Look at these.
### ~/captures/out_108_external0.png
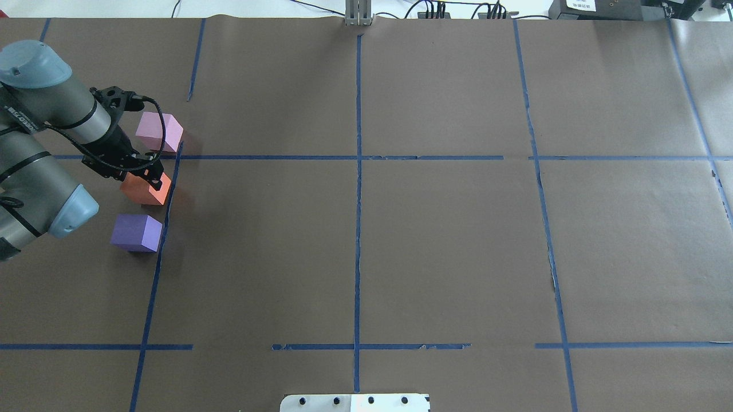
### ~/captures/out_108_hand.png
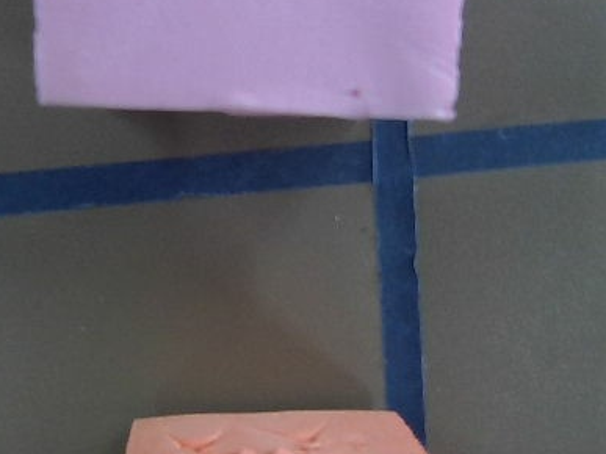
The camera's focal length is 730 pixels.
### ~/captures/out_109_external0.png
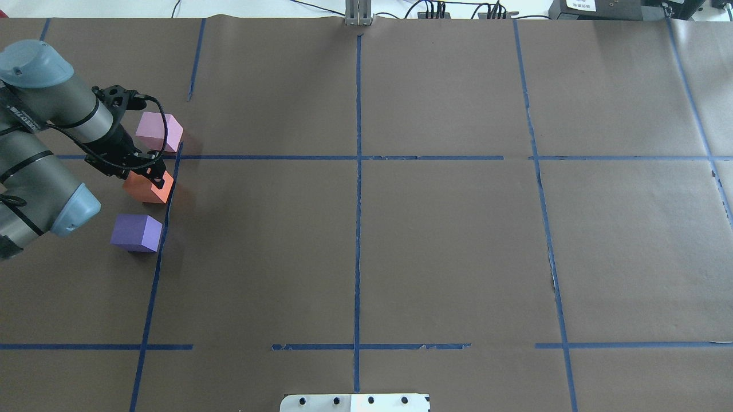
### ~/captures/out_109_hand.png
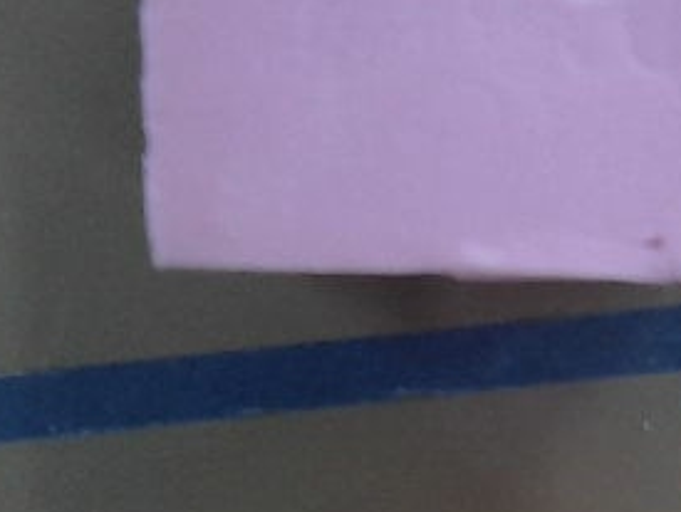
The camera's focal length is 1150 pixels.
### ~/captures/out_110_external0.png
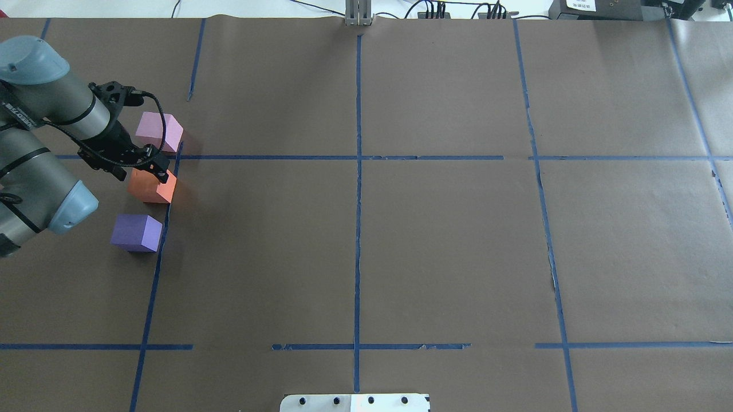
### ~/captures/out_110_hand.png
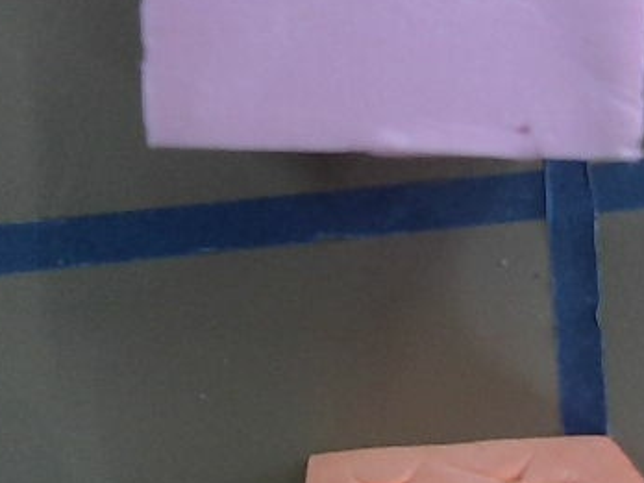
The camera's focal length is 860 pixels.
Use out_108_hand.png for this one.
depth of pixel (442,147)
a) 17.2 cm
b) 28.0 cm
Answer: a
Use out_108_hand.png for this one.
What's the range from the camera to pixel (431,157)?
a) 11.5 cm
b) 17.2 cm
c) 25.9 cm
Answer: b
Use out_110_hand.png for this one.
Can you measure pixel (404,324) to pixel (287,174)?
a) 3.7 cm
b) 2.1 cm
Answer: a
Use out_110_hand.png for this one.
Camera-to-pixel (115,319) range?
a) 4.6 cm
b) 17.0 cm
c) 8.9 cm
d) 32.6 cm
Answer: b
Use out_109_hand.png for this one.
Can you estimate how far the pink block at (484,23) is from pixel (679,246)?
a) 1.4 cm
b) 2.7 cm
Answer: b
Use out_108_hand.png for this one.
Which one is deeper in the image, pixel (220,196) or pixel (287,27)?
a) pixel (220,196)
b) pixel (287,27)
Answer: a
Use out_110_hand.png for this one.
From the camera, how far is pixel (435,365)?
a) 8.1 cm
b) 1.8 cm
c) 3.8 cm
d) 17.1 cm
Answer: d
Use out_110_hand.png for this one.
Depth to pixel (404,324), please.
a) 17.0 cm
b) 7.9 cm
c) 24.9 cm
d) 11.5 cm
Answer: a
